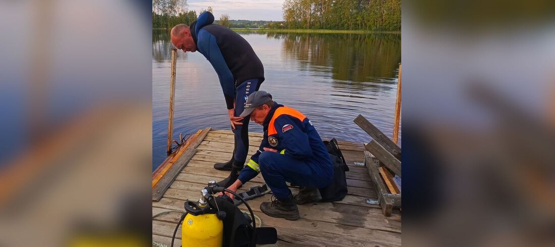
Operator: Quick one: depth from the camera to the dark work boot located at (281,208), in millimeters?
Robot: 3886
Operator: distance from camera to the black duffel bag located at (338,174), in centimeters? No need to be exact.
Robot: 422
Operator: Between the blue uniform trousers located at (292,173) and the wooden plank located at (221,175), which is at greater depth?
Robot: wooden plank
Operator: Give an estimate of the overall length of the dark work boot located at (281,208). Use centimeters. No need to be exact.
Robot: 29
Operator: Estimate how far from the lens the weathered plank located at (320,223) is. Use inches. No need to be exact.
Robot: 149
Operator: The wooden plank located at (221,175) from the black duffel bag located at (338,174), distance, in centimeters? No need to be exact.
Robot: 114
